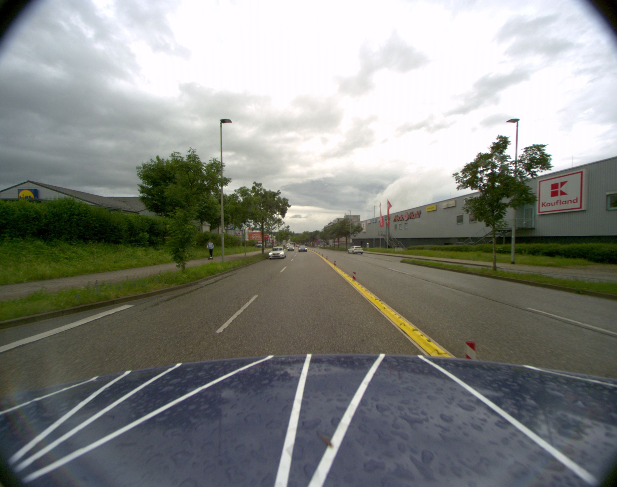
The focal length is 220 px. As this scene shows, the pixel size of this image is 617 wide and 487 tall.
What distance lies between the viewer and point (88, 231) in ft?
49.6

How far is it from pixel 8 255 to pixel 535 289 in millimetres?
23086

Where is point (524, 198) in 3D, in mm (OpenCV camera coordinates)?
(10227, -2246, 10324)

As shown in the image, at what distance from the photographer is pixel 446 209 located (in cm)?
4007

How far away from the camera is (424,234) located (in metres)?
47.1

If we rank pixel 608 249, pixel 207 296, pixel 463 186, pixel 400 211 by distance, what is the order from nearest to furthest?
pixel 207 296 < pixel 463 186 < pixel 608 249 < pixel 400 211

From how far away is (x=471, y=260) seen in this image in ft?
65.6

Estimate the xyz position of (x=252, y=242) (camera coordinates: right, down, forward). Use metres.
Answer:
(-15.38, -0.94, 58.73)

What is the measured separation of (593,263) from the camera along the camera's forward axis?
601 inches

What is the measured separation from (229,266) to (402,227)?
51.1 metres

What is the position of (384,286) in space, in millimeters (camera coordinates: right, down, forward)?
(2904, 1560, 8417)

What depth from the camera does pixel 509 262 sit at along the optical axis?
1676 cm

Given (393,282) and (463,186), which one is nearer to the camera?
(393,282)

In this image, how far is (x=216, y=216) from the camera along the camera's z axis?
39.3m

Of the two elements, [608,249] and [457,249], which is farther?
[457,249]

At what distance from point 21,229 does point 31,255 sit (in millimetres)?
1947

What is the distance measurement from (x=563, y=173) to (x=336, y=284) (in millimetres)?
30804

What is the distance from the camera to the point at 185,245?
967 cm

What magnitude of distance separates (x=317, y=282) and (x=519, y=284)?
316 inches

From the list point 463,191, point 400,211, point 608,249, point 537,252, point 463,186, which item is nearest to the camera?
point 463,186

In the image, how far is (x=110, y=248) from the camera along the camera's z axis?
16.4 meters

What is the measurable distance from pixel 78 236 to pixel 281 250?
17152 millimetres

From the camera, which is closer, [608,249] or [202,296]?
[202,296]
